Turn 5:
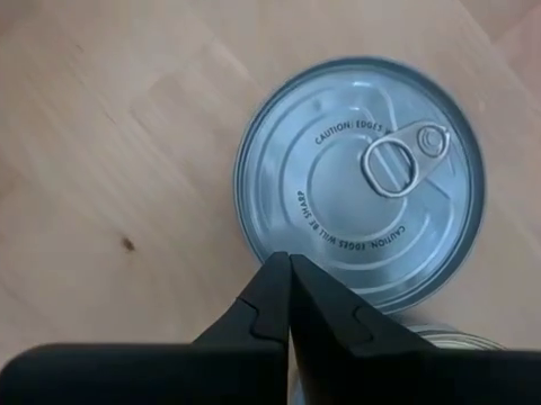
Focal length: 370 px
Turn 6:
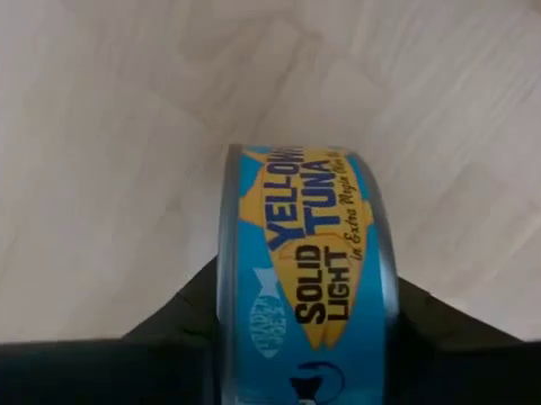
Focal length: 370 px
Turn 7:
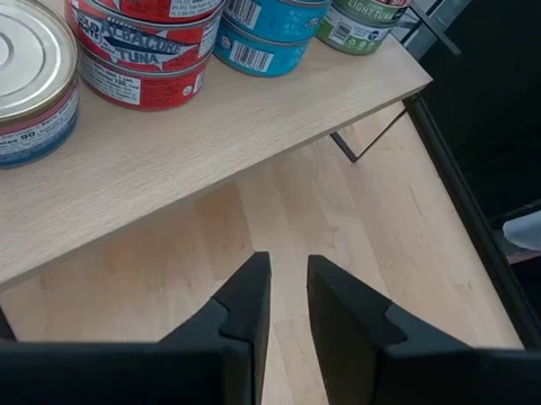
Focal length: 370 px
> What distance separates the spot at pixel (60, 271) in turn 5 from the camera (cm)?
About 14 centimeters.
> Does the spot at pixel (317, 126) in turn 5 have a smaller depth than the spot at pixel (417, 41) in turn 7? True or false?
True.
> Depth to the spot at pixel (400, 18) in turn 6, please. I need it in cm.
About 13 centimeters.
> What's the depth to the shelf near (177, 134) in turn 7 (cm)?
About 22 centimeters.
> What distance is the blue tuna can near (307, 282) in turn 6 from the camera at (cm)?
About 7 centimeters.
